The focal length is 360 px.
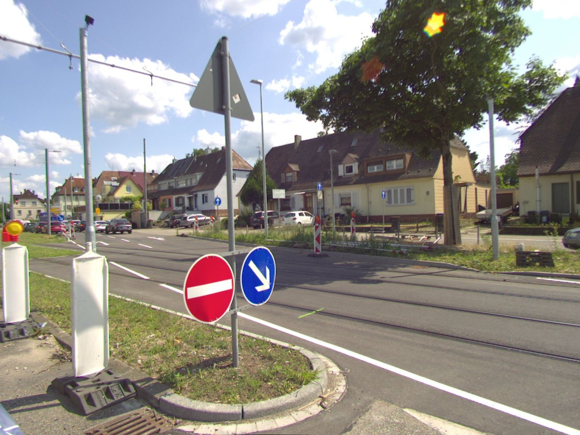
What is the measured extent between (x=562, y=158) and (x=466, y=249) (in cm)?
1643

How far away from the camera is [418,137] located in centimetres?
1725

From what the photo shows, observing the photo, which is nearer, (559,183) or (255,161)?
(559,183)

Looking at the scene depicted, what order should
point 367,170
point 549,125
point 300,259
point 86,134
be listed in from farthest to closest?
point 367,170 → point 549,125 → point 300,259 → point 86,134

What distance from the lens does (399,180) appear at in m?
29.6

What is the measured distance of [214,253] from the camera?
1517 centimetres

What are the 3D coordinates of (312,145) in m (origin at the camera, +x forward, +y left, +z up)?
(40.77, -2.51, 7.81)

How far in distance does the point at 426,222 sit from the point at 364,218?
245 inches

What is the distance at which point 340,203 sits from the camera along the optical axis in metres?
34.0

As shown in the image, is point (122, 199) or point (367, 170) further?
point (122, 199)

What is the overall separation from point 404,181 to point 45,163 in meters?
34.4

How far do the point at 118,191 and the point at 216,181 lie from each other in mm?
34359

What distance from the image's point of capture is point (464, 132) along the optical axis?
17741 millimetres

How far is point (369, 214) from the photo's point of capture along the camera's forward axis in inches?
1254

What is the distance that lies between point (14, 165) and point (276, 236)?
29.8 metres

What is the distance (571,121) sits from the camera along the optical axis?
24668mm

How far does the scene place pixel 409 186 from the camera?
29.2 m

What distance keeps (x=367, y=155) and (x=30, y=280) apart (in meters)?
30.0

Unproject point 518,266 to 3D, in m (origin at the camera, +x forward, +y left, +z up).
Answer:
(9.09, -5.51, -1.14)

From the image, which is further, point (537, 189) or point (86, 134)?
point (537, 189)

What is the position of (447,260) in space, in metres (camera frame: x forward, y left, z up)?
(10.14, -4.26, -1.13)

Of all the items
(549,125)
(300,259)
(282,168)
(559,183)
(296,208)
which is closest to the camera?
(300,259)

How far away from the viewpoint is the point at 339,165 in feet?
113
